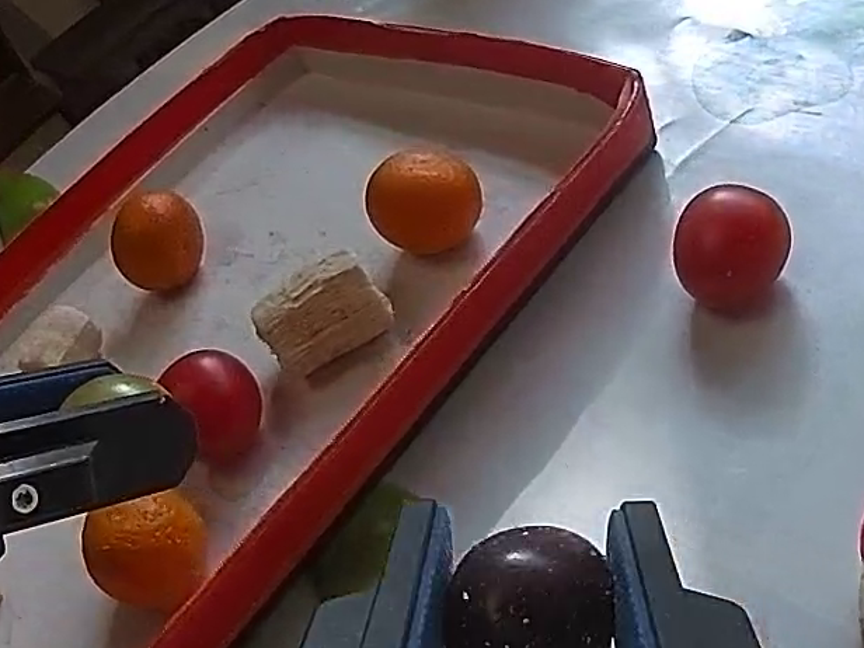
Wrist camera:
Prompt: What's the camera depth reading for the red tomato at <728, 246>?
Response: Looks like 22.0 centimeters.

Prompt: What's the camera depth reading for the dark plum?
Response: Looks like 10.8 centimeters.

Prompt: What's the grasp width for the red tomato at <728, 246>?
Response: About 3.1 centimeters, judging by the image.

